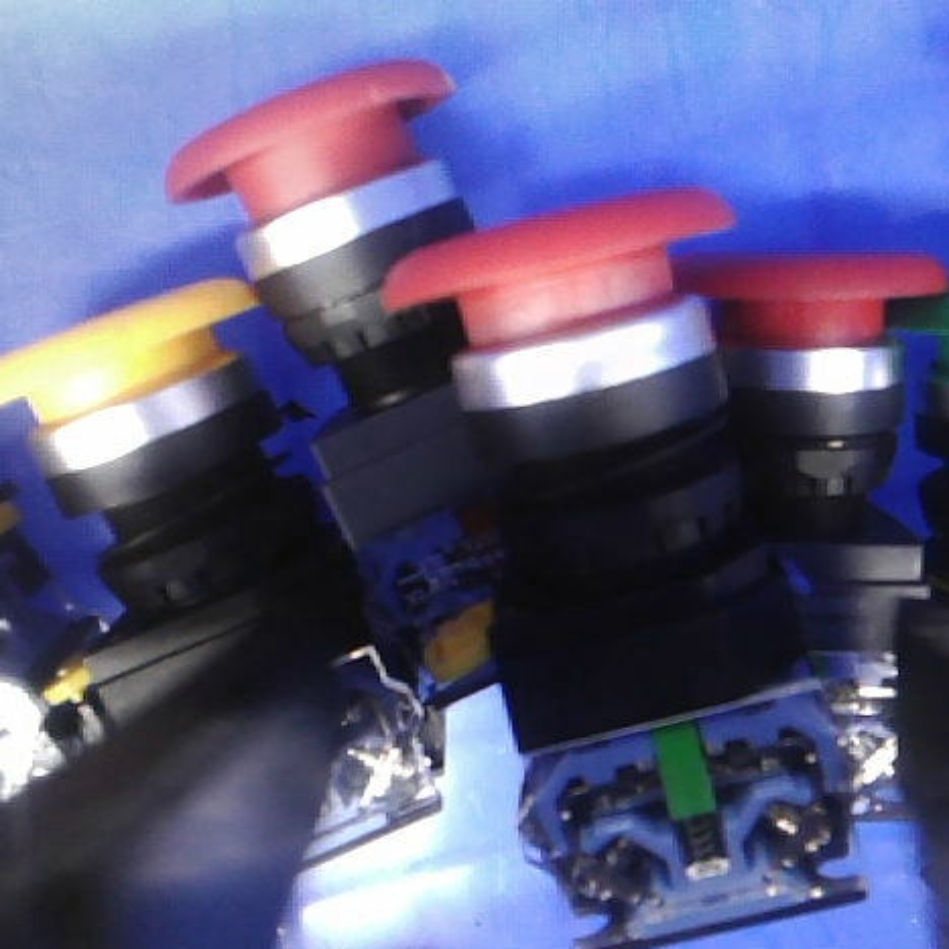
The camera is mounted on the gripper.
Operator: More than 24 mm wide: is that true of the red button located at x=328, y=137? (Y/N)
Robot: N
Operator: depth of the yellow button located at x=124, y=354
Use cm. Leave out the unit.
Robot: 11.4
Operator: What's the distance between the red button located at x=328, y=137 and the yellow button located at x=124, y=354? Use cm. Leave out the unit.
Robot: 3.4
